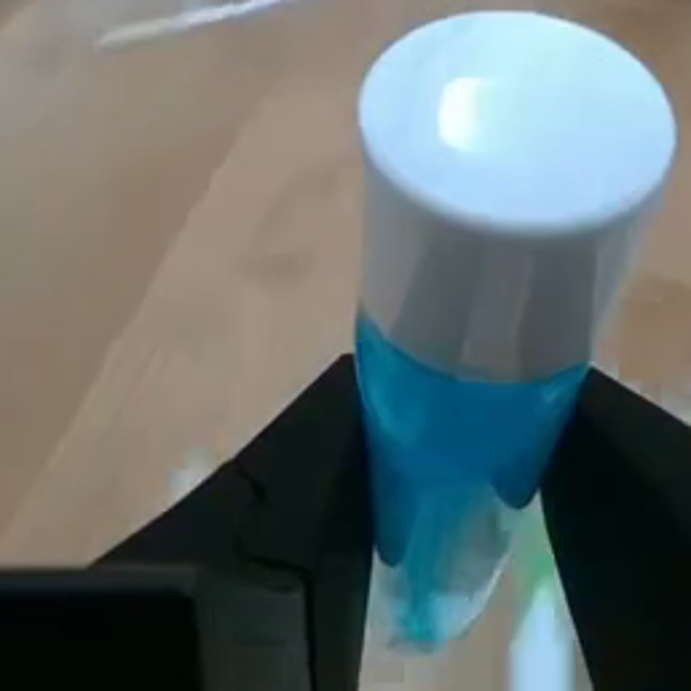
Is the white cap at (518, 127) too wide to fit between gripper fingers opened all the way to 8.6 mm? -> Yes.
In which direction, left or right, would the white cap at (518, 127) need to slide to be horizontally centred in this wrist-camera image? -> Left.
